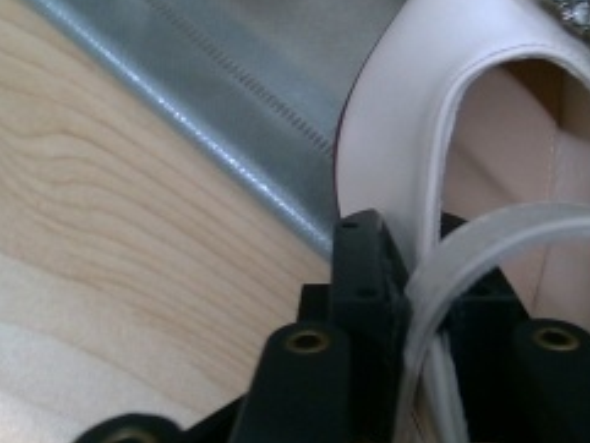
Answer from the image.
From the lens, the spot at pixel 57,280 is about 15.7cm away.
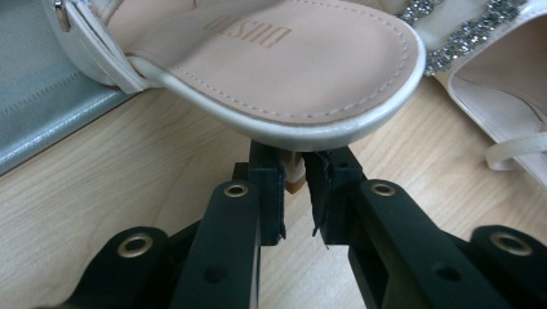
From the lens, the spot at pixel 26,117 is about 13.9cm away.
